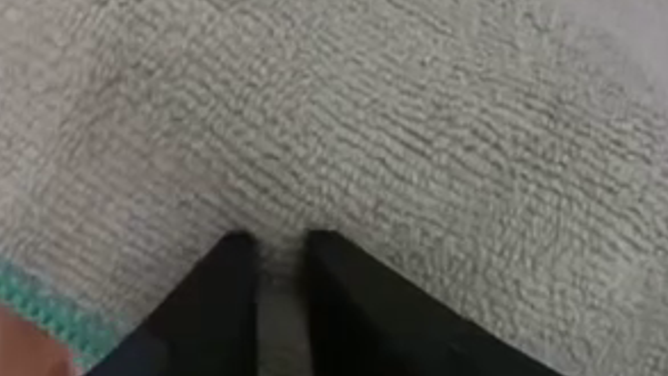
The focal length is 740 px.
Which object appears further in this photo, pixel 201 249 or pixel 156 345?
pixel 201 249

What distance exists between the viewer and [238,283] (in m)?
0.09

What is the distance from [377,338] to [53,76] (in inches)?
2.52

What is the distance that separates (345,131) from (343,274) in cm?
3.1

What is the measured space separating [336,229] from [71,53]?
0.05 meters

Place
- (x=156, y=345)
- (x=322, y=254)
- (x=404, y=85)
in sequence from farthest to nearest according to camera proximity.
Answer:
1. (x=404, y=85)
2. (x=322, y=254)
3. (x=156, y=345)

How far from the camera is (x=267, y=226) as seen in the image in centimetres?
11.4

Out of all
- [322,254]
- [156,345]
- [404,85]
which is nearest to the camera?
[156,345]

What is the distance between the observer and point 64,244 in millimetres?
107

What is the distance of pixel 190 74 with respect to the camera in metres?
0.11

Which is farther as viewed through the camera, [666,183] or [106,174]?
[666,183]

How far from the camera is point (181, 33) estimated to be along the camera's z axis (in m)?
0.11

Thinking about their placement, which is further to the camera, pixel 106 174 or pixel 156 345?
pixel 106 174

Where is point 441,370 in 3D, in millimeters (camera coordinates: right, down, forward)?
(9, 16, 68)

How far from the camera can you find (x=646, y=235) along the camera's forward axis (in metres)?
0.13

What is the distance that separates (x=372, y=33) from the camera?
11.8cm

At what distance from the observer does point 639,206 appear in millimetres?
128

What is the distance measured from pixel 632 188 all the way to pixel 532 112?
2.0 centimetres

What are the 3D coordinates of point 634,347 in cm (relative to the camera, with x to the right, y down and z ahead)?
(4.6, 2.5, 12.8)

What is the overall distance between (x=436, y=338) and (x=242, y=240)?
1.46 inches

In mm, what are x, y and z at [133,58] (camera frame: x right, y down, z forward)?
(-31, -20, 109)

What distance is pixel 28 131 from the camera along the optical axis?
0.10 meters
